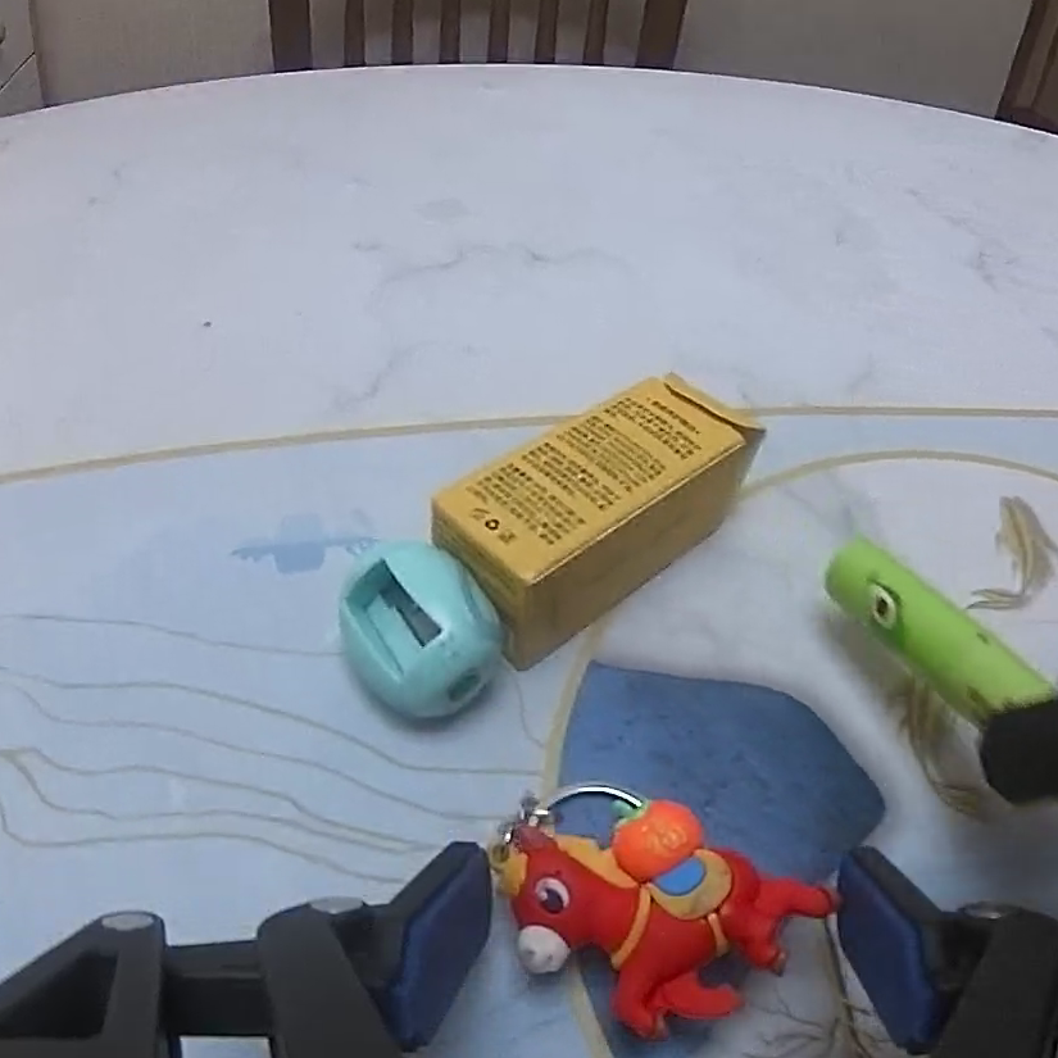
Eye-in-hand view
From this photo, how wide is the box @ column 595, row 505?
1.6 inches
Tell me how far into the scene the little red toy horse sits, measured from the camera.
5.8 inches
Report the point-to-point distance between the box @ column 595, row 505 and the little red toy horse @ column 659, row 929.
3.7 inches
